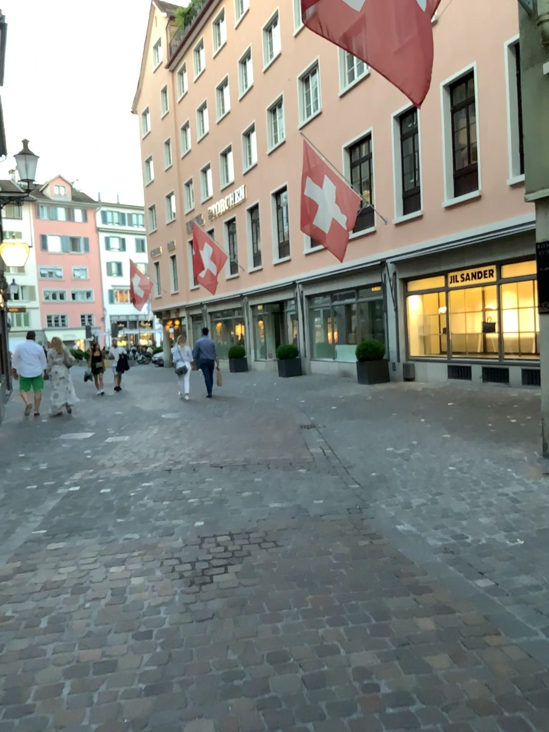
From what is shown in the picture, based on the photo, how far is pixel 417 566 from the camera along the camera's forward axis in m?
3.43

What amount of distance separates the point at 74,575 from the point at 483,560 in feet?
7.64

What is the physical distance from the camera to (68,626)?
289 centimetres

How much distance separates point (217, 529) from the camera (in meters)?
4.23

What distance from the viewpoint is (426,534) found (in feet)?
12.9

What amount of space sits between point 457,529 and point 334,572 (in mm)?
1074

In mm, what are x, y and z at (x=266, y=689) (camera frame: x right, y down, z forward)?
(-27, 1228, 2277)

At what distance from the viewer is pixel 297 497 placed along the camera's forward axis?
4.95 m

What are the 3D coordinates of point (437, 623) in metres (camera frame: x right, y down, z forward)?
(0.73, 1.18, 2.74)

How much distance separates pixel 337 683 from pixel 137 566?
5.45 ft

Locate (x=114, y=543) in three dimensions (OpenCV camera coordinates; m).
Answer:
(-1.04, 1.21, 4.02)

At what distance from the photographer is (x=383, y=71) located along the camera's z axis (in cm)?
475

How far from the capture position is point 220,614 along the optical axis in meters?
2.90

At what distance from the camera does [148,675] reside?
2.42m

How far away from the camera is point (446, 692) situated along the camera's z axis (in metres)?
2.21
